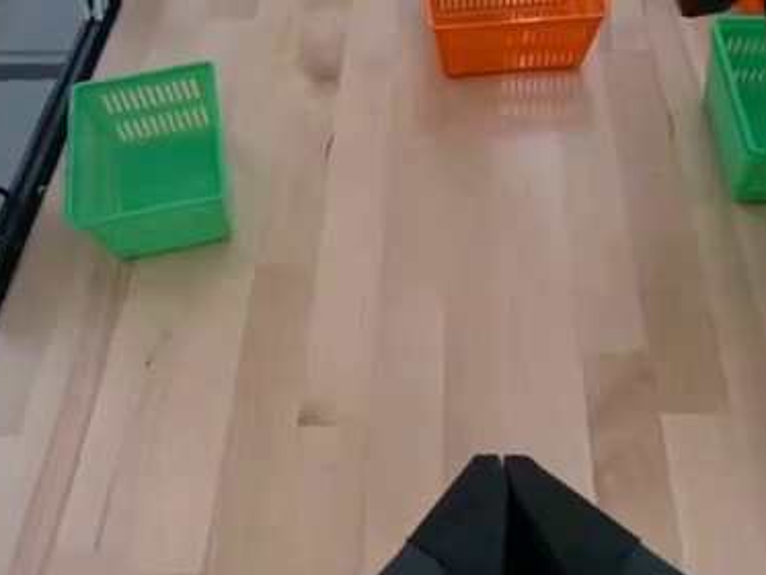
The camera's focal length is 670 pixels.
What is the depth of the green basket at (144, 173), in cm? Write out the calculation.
True span ≈ 11.8 cm
Opposite edges: (69, 171), (222, 153)
Apparent span = √((222 - 69)² + (171 - 153)²) = 154 px
Distance from the camera = focal length × true span / apparent span = 670 × 11.8 / 154 = 51.3 cm
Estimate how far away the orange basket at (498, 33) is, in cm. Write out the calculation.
True span ≈ 13.8 cm
Opposite edges: (436, 37), (592, 37)
Apparent span = 592 - 436 = 156 px
Distance from the camera = focal length × true span / apparent span = 670 × 13.8 / 156 = 59.3 cm
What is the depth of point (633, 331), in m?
0.470
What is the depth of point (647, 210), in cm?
52.6
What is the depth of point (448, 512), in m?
0.081
